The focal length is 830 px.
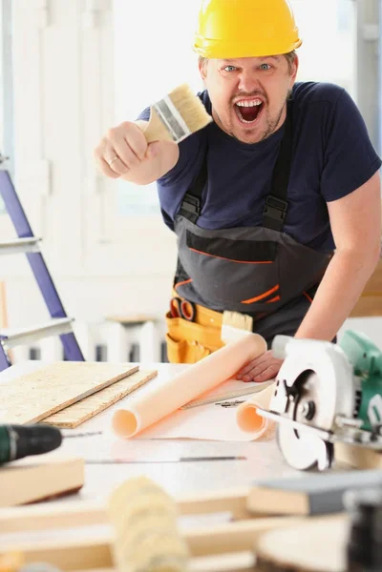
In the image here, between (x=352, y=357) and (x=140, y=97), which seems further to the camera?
(x=140, y=97)

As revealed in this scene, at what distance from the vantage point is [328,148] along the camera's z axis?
77.2 inches

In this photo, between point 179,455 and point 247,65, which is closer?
point 179,455

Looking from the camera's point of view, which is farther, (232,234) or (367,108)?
(367,108)

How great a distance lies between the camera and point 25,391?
1.53 metres

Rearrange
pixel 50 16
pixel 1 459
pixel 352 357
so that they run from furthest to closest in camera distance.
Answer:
1. pixel 50 16
2. pixel 352 357
3. pixel 1 459

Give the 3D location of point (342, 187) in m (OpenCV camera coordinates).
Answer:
(0.35, -0.23, 1.93)

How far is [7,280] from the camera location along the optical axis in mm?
3375

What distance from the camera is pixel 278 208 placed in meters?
2.03

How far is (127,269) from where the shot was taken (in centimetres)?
340

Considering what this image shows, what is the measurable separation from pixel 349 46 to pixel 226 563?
318cm

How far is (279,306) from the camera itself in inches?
85.5

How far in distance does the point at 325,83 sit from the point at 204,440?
3.66ft

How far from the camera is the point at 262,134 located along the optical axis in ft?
6.52

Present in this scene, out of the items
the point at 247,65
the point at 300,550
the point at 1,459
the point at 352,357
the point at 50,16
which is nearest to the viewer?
the point at 300,550

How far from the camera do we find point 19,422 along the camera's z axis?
1.30m

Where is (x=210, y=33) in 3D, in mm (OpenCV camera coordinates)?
(43, -554, 1829)

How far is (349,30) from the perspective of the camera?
11.5 ft

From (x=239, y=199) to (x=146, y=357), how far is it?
1380 mm

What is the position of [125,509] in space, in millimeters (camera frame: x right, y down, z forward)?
(-50, 170, 633)

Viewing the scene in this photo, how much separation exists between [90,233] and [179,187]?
4.62 feet

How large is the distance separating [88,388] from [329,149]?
0.83 meters

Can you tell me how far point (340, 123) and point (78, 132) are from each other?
63.3 inches
